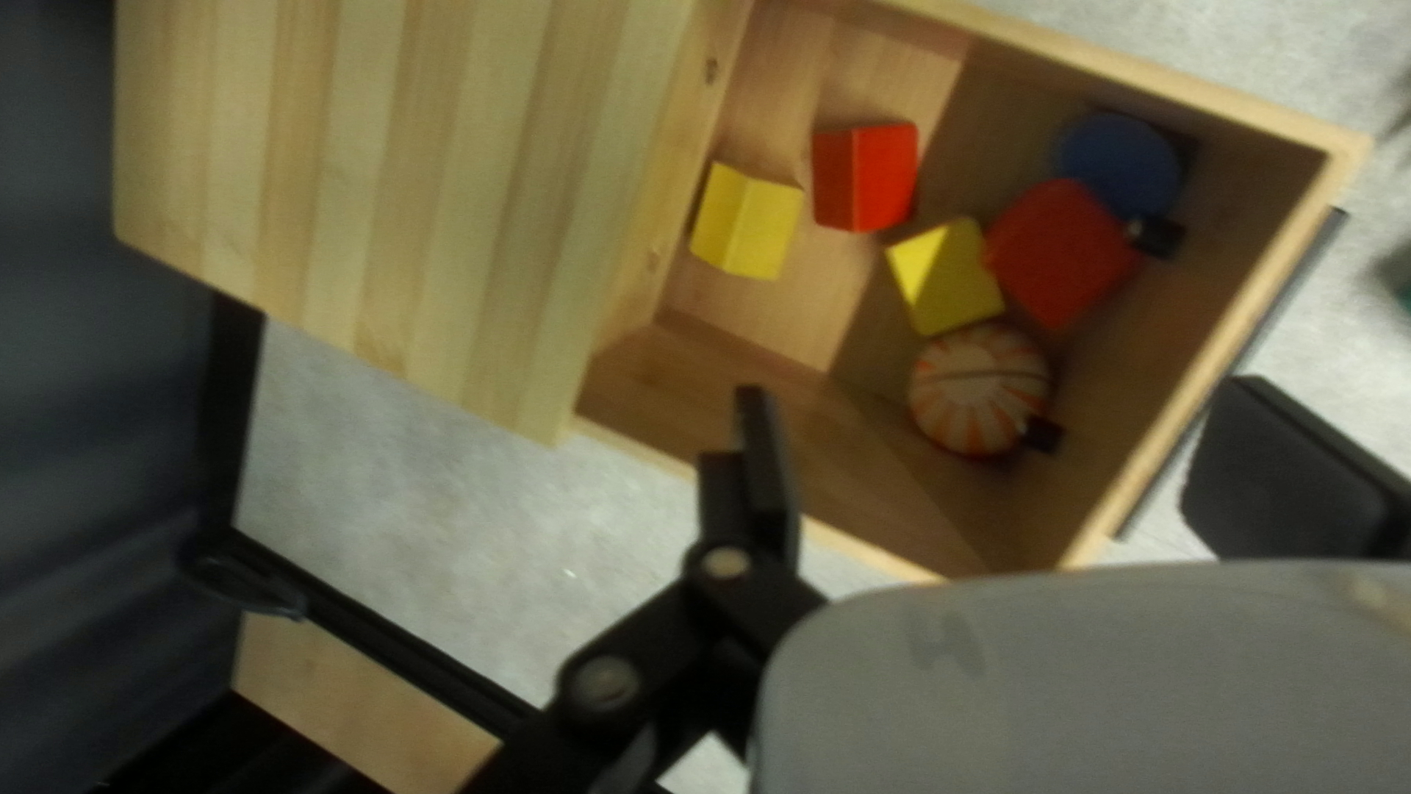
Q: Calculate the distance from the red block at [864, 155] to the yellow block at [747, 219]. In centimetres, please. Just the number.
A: 5.4
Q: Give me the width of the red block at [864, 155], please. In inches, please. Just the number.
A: 1.6
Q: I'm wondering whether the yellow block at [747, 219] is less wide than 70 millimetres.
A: Yes
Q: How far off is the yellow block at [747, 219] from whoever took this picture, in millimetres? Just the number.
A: 335
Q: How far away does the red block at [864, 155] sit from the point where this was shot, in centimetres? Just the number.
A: 31.4
